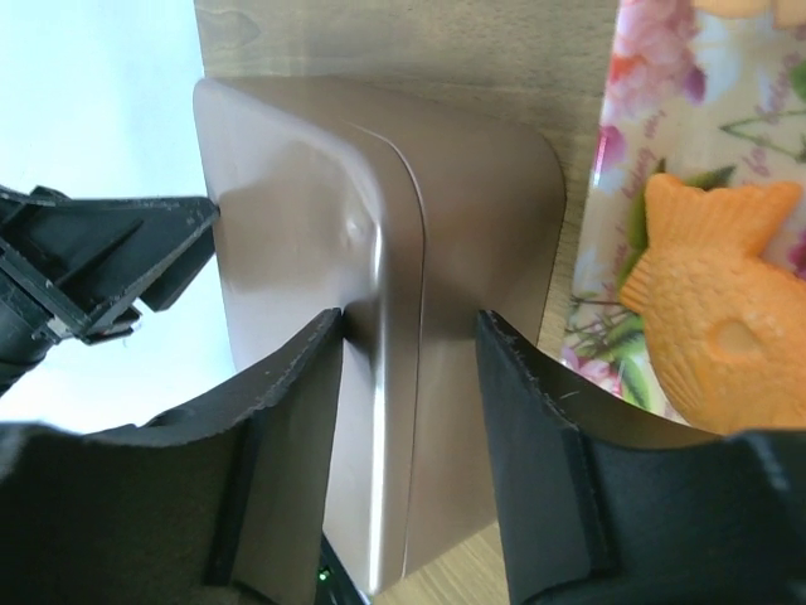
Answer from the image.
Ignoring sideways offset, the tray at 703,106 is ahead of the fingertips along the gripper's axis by 14 mm.
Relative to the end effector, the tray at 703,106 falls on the right.
